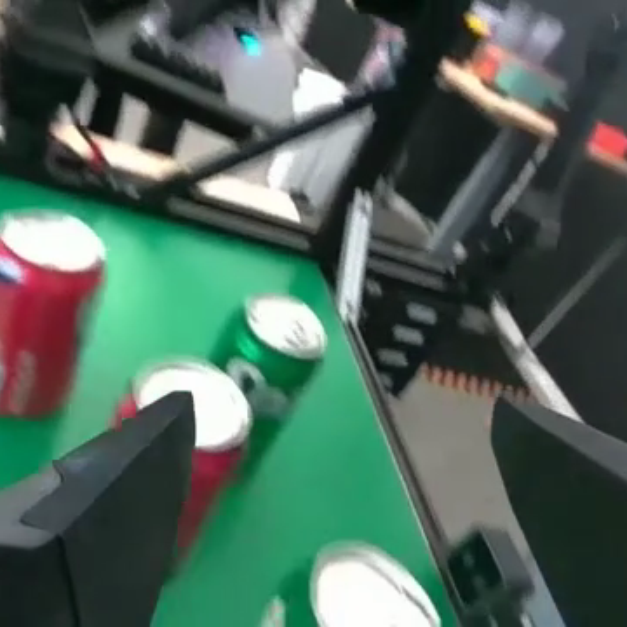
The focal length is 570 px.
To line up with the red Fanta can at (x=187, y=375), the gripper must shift left.
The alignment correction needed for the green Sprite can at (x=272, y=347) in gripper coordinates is 2 centimetres to the left and 7 centimetres down.
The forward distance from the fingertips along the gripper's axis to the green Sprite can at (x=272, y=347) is 20 centimetres.
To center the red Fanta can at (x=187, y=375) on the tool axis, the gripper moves 6 centimetres to the left and 6 centimetres down.
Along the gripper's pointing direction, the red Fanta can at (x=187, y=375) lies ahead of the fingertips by 15 centimetres.
